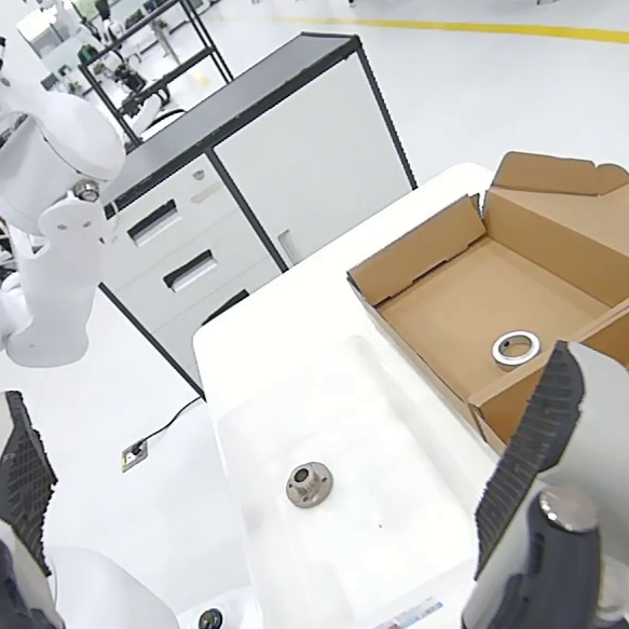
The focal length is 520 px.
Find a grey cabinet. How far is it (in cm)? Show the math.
Position in the image: (269, 169)
Edge pixels: (121, 310), (375, 76)
Apparent size = sqrt((375 - 121)^2 + (310 - 76)^2) = 345 px
Physical size: about 68.9 cm
Distance = focal length * physical size / apparent size = 520 * 68.9 / 345 = 103.8 cm
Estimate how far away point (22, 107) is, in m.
0.375
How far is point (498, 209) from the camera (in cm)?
70.2
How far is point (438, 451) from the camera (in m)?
0.543
